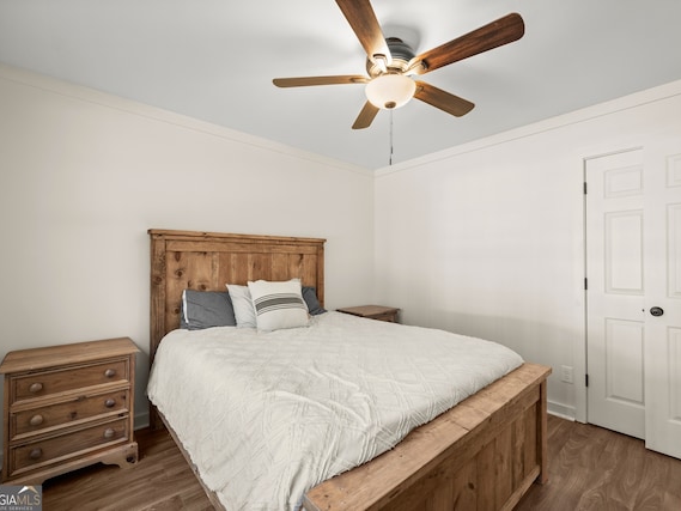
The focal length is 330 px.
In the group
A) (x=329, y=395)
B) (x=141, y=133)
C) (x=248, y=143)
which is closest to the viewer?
(x=329, y=395)

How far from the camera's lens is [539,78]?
2083 millimetres

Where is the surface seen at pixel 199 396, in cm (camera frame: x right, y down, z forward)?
(-68, 68, 159)

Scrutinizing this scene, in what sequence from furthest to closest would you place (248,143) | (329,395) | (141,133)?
(248,143) → (141,133) → (329,395)

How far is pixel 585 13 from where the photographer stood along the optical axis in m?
1.52

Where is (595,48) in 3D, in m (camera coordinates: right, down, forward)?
(1.41, -1.15, 1.78)

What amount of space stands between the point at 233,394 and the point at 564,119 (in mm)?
3095

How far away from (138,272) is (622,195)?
3664mm

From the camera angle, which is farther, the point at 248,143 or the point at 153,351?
the point at 248,143

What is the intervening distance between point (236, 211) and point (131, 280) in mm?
1013

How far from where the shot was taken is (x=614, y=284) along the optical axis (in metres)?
2.41

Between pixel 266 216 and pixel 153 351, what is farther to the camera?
pixel 266 216

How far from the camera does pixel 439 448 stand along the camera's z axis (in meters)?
1.13

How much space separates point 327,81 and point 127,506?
2.40 meters

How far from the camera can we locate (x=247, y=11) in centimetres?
156

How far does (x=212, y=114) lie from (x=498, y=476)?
303 centimetres

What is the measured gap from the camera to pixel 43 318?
214 cm

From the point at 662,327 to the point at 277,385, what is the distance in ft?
8.33

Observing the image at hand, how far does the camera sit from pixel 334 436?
1047mm

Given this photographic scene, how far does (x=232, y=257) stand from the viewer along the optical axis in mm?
2930

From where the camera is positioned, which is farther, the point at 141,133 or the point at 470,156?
the point at 470,156

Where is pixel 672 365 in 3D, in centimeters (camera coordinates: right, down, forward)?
(218, 72, 210)

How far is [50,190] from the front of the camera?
2181 mm
